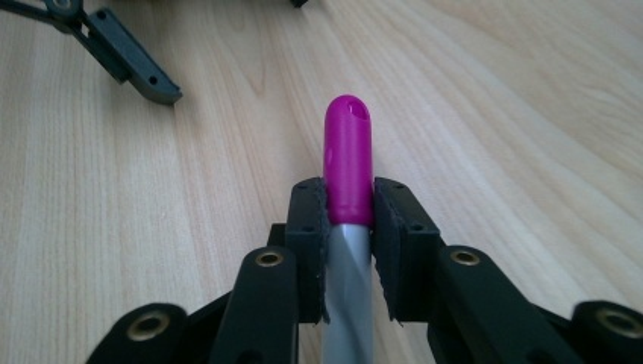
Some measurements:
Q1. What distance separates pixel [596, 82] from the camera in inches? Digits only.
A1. 6.3

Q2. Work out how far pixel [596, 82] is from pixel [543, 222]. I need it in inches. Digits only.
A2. 3.5

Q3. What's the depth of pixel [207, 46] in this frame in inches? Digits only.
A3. 6.8

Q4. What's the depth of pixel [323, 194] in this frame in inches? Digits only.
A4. 3.6

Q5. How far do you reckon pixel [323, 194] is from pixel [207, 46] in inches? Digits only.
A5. 5.0

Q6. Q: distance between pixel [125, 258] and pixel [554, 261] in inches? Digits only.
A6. 6.1

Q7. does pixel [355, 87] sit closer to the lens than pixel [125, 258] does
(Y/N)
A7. N.

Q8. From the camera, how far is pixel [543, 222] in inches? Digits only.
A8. 5.0

